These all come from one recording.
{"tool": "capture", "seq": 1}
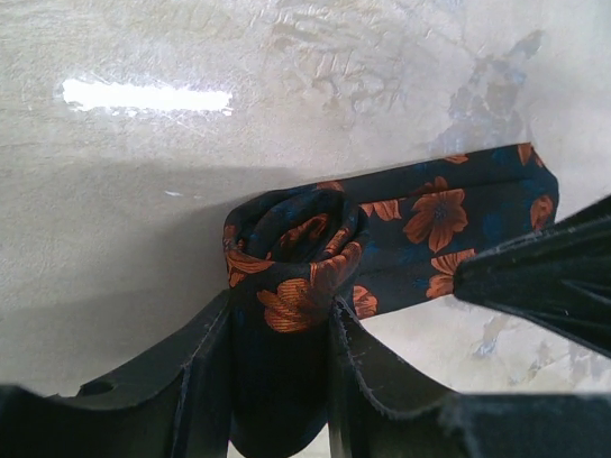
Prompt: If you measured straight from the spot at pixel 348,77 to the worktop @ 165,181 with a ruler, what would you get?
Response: 0.092 meters.

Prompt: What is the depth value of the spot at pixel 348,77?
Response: 0.193 meters.

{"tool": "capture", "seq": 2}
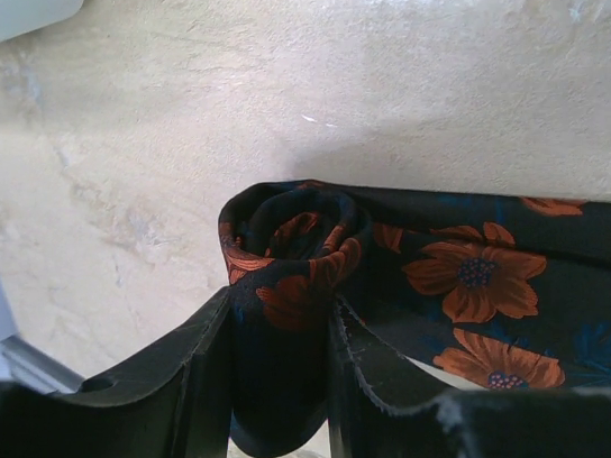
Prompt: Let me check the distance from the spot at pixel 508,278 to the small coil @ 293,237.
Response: 0.072 meters.

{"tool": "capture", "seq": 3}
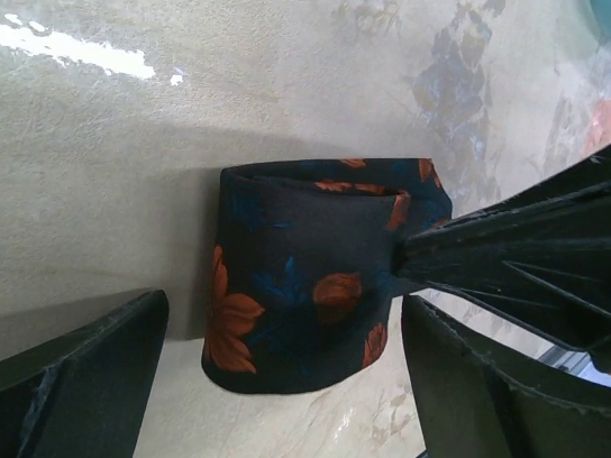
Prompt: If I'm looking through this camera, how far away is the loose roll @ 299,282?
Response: 0.136 meters.

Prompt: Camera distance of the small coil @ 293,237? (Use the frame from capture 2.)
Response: 0.156 meters.

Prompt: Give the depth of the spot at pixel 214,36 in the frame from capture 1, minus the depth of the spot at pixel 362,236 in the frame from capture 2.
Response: 0.021 meters.

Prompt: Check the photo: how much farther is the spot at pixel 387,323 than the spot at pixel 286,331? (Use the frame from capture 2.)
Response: 0.059 meters.

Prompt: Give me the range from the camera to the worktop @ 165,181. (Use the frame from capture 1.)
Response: 0.158 meters.

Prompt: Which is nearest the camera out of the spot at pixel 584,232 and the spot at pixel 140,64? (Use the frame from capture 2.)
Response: The spot at pixel 584,232.

